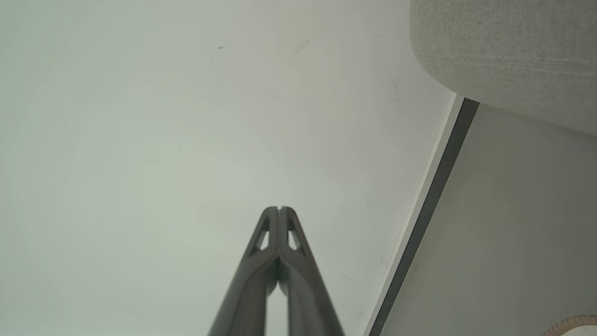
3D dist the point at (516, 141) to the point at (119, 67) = 823 millimeters.
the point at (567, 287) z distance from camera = 416 millimeters.
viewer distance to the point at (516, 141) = 555 millimeters.
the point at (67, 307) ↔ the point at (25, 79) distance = 708 millimeters.
